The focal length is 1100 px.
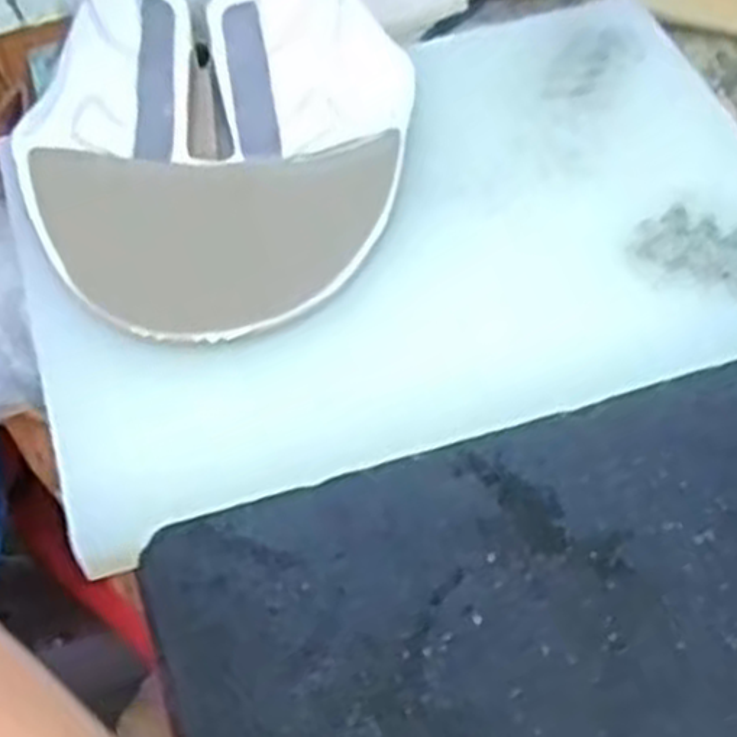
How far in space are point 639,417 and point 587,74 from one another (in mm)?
233

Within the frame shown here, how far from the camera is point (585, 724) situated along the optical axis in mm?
349

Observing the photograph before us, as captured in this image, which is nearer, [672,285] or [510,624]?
[510,624]

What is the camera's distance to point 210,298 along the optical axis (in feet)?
1.787

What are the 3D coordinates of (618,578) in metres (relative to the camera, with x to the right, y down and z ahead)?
(0.089, 0.075, 0.383)

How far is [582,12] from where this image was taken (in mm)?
624

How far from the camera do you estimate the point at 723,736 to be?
34.2 centimetres

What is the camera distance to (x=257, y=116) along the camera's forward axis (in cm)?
55.0

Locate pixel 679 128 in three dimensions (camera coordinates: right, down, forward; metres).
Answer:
(0.156, -0.120, 0.551)

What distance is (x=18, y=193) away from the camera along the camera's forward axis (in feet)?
1.792

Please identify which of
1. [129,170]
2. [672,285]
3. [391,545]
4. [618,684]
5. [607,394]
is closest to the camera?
[618,684]

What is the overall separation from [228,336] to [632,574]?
0.655ft

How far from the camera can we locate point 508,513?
40.2 cm

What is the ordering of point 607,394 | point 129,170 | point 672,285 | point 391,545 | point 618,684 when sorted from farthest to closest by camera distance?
point 129,170 > point 672,285 > point 607,394 > point 391,545 > point 618,684

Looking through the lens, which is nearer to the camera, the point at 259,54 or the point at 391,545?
the point at 391,545

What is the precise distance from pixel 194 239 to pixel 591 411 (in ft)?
0.700

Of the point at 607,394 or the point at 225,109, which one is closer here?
the point at 607,394

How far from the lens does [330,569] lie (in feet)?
1.288

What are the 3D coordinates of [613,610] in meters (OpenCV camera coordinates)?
(0.085, 0.084, 0.375)

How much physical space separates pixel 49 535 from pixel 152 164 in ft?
1.403

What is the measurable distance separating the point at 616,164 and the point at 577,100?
53mm

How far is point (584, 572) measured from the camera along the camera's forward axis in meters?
0.385

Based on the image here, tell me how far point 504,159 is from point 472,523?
21.1 centimetres
